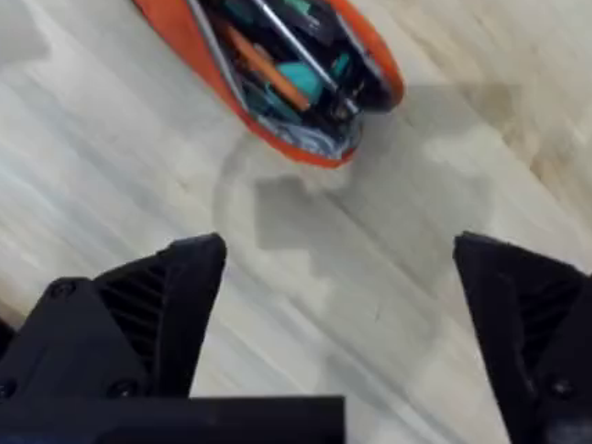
the point at column 393, row 98–the pens at column 264, row 72 distance: 4 inches.
the point at column 256, row 147–the point at column 105, row 245 distance: 6 inches.
more distant: the point at column 393, row 98 or the point at column 38, row 10: The point at column 38, row 10.
more distant: the pens at column 264, row 72 or the point at column 374, row 205: The point at column 374, row 205.
the point at column 336, row 338 compared to the point at column 296, row 33, nearer: The point at column 296, row 33.
3D dist the point at column 296, row 33 to the point at column 38, row 10: 8 inches.
